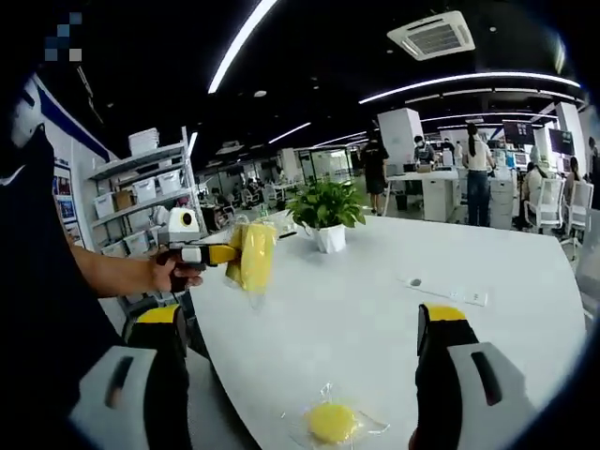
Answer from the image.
- nearest to cam (the potted plant seen at (325, 211)|pixel (395, 220)): the potted plant seen at (325, 211)
- nearest to cam (the small paper slip seen at (450, 291)|the bagged yellow block seen at (254, 255)): the bagged yellow block
- nearest to cam (pixel (321, 146)|the table seen at (375, 319)): the table seen at (375, 319)
- nearest to cam (pixel (233, 345)|pixel (425, 226)): pixel (233, 345)
- nearest to cam (pixel (471, 242)|pixel (422, 169)): pixel (471, 242)
- pixel (420, 303) depth estimate: 440 mm
- distance the potted plant seen at (325, 211) to pixel (425, 226): 610 mm
